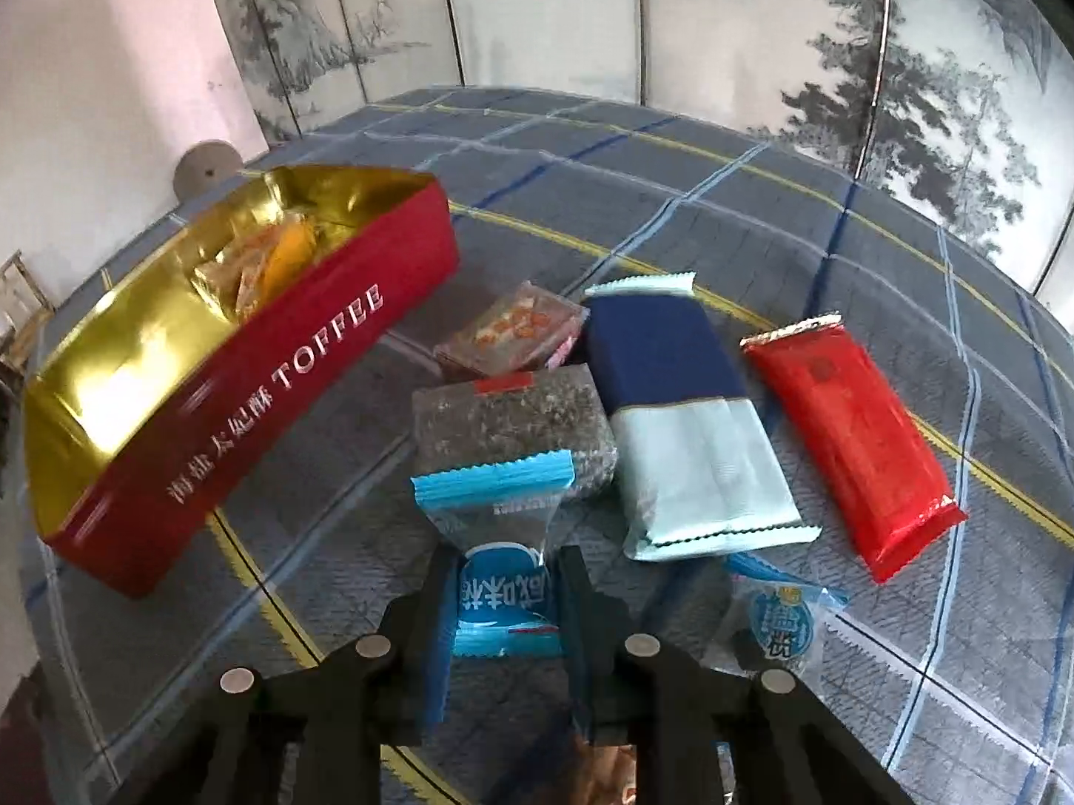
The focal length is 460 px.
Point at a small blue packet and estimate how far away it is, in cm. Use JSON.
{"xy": [494, 513], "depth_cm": 11.7}
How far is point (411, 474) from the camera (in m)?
0.15
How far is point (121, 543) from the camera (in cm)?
11.9
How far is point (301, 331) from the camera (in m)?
0.16
